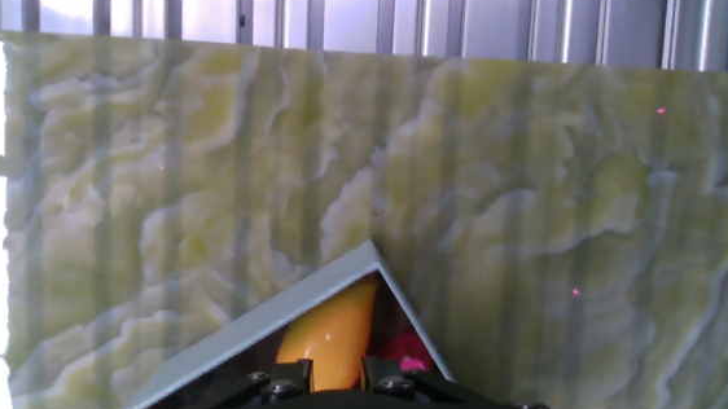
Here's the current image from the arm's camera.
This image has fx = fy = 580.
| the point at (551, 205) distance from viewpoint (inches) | 13 |
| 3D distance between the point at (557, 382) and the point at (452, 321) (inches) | 3 |
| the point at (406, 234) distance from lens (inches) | 13 |
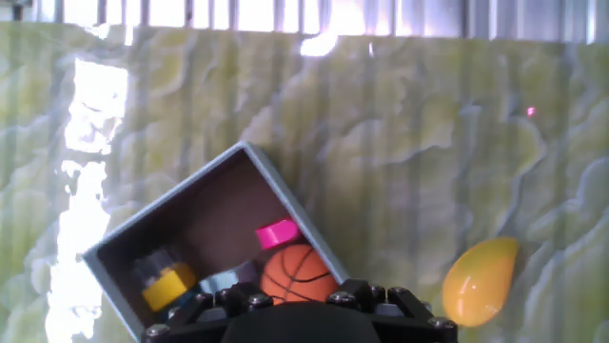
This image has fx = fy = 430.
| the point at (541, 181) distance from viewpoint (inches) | 14 |
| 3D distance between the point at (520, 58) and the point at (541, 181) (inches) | 4 |
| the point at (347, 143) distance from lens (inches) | 14 |
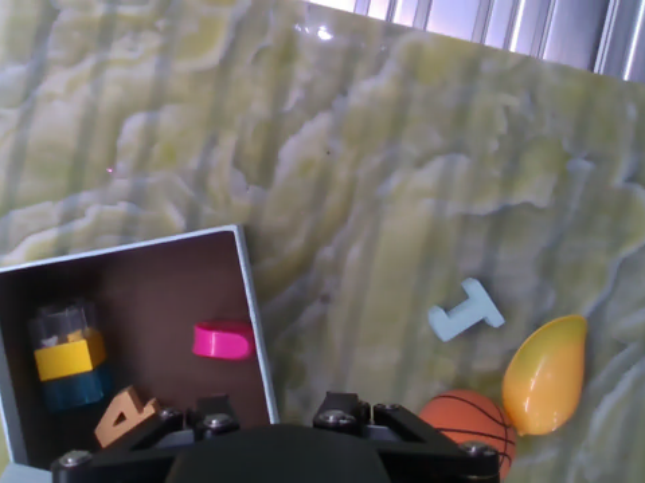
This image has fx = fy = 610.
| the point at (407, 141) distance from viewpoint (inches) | 16 |
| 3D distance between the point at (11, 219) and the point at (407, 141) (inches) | 10 |
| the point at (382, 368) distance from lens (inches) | 16 |
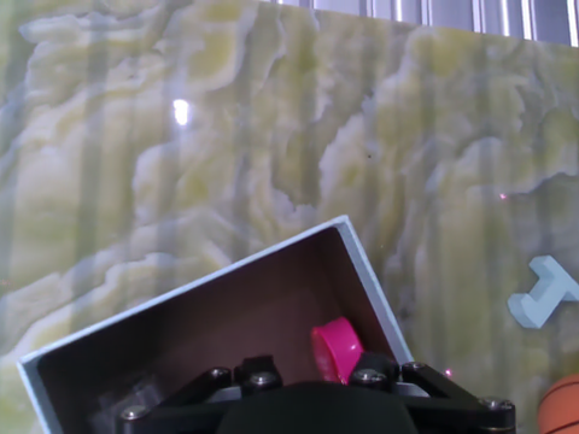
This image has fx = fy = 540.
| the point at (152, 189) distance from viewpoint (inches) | 12 |
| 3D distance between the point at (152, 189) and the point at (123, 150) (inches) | 1 |
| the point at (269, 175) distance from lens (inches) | 12 |
